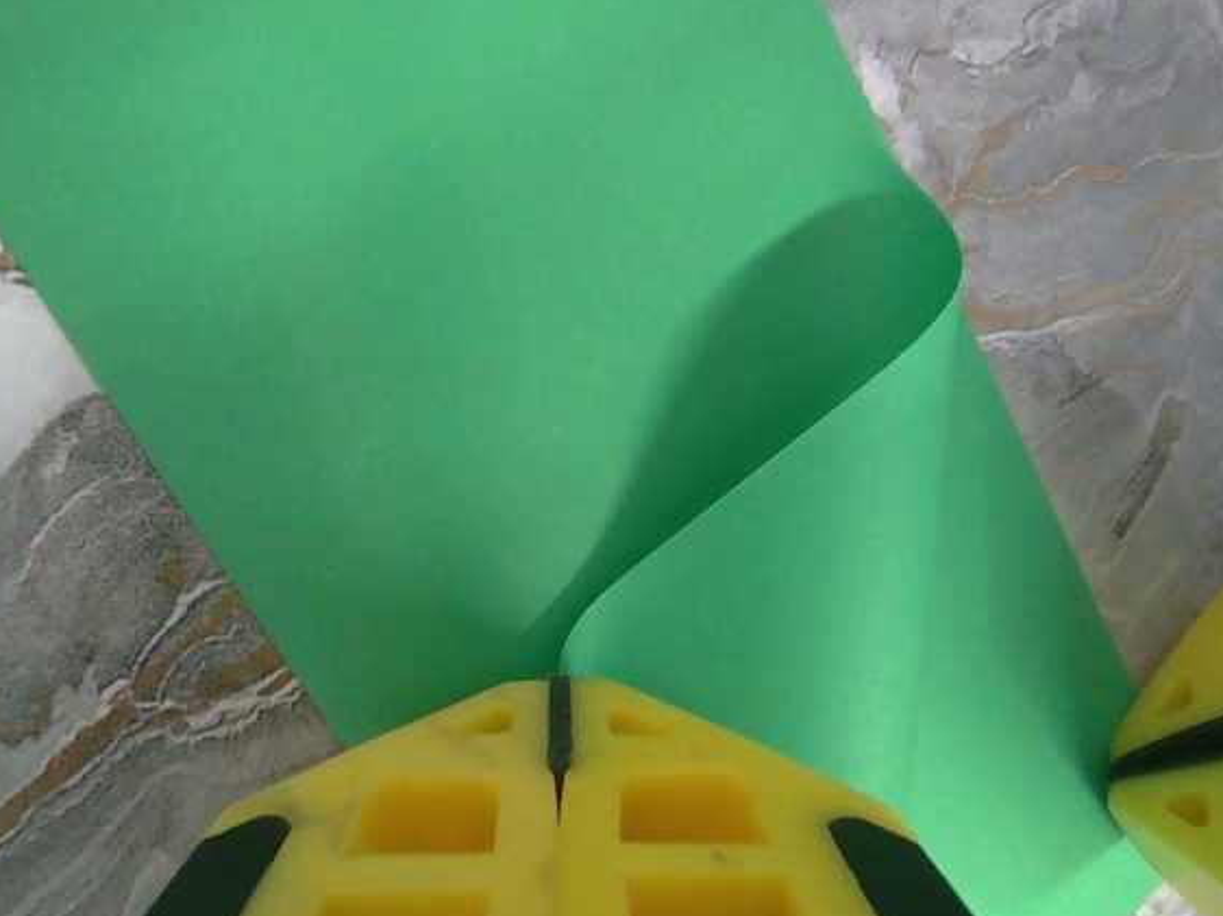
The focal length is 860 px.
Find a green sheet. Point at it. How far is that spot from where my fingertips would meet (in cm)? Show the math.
Where the fingertips would meet: pixel (558, 731), depth: about 9.3 cm
Green sheet: pixel (479, 233), depth: about 9.2 cm
Ahead = object depth - fingertip depth = 9.2 - 9.3 = -0.1 cm
Right of the fingertips: about -0.8 cm
Down from the fingertips: about -5.4 cm
Straight-line distance = sqrt(ahead^2 + right^2 + down^2) = sqrt((-0.1)^2 + (-0.8)^2 + (-5.4)^2) = 5.5 cm
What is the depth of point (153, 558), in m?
0.08
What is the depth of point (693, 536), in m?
0.10
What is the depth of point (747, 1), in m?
0.10
